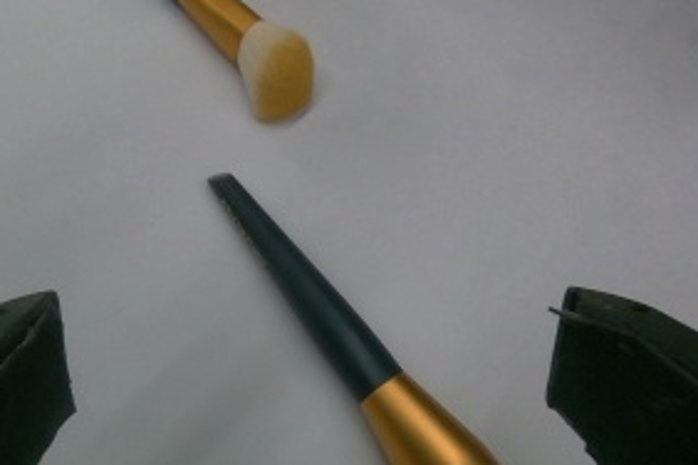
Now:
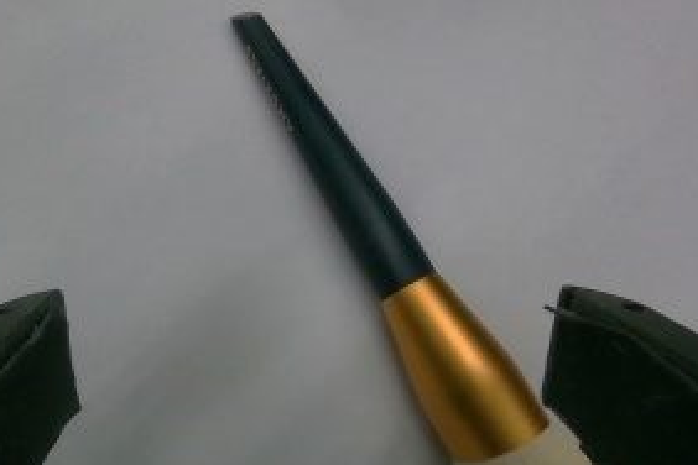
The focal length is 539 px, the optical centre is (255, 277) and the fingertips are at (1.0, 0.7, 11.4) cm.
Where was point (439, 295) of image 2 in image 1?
[410, 393]
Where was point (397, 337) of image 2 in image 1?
[377, 433]
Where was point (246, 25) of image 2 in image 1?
[220, 184]
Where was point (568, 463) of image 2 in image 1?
out of view
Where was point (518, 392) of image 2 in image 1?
out of view
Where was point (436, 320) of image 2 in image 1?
[410, 415]
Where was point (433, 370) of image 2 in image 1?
[414, 461]
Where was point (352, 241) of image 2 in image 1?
[327, 351]
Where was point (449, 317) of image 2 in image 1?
[421, 412]
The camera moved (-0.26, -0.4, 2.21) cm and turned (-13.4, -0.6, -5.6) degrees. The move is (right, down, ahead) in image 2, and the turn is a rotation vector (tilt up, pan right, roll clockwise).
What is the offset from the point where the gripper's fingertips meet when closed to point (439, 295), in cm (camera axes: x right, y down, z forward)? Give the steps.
Same point in image 1: (410, 393)
Lens distortion: small
With the camera's turn undone = (410, 393) rotated by (13.4, 0.6, 5.6) degrees = (406, 280)
Shift in x = 406 - 439 = -33 px
Pixels from centre = 406 - 255 = 151 px
Depth = (focal length · move right - pixels from centre · move ahead) / shift = (539 · (-0.26) - 151 · 2.21) / (-33) = (-140.14 - 333.71) / (-33) = -473.85 / (-33) = 14.4 cm
Right of the camera = (x - centre x) · depth / focal length = (439 - 255) · 14.4 / 539 = 4.9 cm
Down from the camera = (y - centre y) · depth / focal length = (295 - 277) · 14.4 / 539 = 0.5 cm
From the fingertips = (right, down, depth) - fingertips = (4.9, 0.5, 14.4) - (1.0, 0.7, 11.4) = (3.9, -0.2, 3.0) cm
Between the fingers? no
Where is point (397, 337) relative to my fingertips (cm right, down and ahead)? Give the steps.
Same point in image 1: (377, 433)
Lens distortion: small
With the camera's turn undone = (377, 433) rotated by (13.4, 0.6, 5.6) degrees = (369, 314)
Shift in x = 369 - 397 = -28 px
Pixels from centre = 369 - 255 = 114 px
Depth = (focal length · move right - pixels from centre · move ahead) / shift = (539 · (-0.26) - 114 · 2.21) / (-28) = (-140.14 - 251.94) / (-28) = -392.08 / (-28) = 14.0 cm
Right of the camera = (x - centre x) · depth / focal length = (397 - 255) · 14.0 / 539 = 3.7 cm
Down from the camera = (y - centre y) · depth / focal length = (337 - 277) · 14.0 / 539 = 1.6 cm
From the fingertips = (right, down, depth) - fingertips = (3.7, 1.6, 14.0) - (1.0, 0.7, 11.4) = (2.7, 0.9, 2.6) cm
Between the fingers? no
